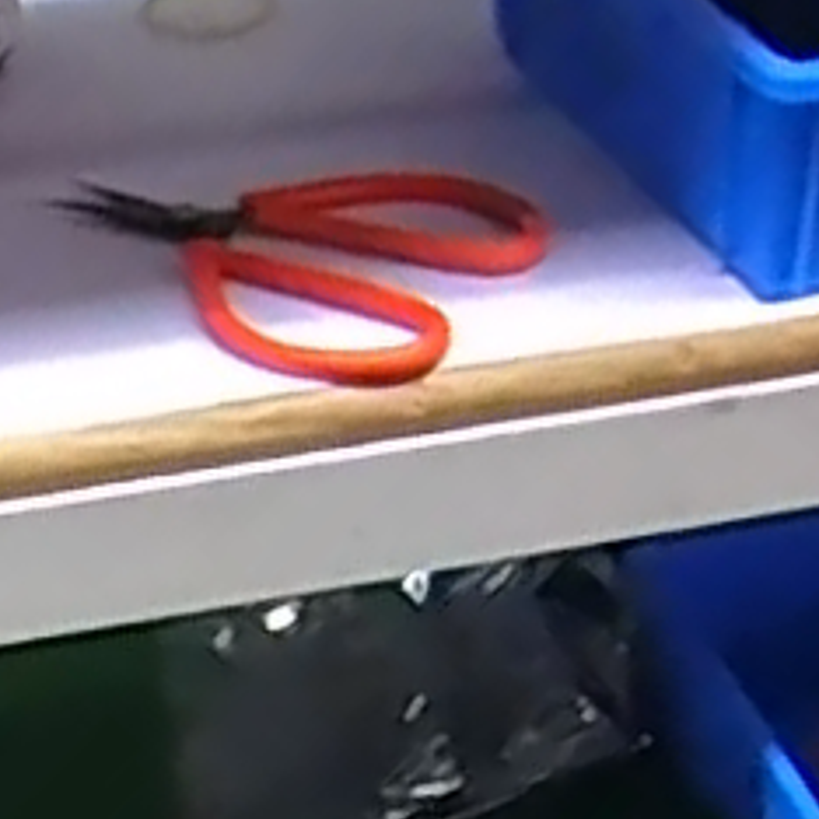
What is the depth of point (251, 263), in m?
0.526
